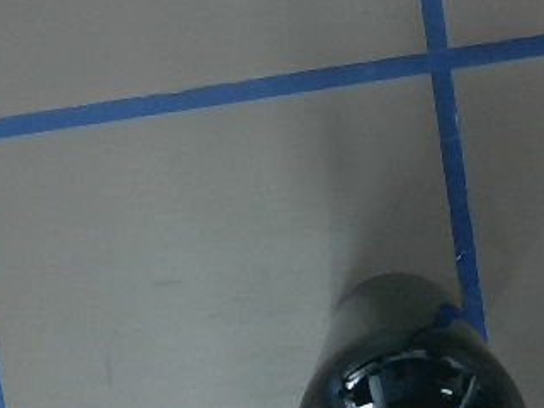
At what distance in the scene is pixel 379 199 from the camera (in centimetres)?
37.6

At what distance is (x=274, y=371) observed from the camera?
0.39 metres

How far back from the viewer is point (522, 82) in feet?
1.20

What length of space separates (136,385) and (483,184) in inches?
7.73

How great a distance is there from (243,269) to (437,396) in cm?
17.9

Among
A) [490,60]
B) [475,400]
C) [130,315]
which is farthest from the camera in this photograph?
[130,315]

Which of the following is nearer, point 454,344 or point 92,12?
point 454,344

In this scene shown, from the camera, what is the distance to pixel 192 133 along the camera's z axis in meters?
0.39

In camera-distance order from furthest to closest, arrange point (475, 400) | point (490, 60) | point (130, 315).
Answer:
point (130, 315), point (490, 60), point (475, 400)

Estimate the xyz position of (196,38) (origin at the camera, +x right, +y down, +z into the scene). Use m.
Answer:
(-0.035, -0.078, 0.384)

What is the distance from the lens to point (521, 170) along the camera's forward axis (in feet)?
1.21

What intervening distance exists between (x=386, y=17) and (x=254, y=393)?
0.19 meters

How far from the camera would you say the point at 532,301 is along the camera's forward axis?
0.37 meters

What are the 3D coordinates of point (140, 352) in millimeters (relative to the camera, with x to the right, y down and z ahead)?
(-64, 73, 394)

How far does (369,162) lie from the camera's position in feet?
1.23

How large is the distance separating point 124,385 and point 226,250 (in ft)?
0.28

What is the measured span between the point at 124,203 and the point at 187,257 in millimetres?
40

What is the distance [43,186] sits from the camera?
0.40m

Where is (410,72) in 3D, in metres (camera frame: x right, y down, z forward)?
(0.066, -0.063, 0.372)

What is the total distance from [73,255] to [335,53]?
0.16 meters

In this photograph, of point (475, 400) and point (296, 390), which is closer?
point (475, 400)

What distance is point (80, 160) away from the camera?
393 millimetres
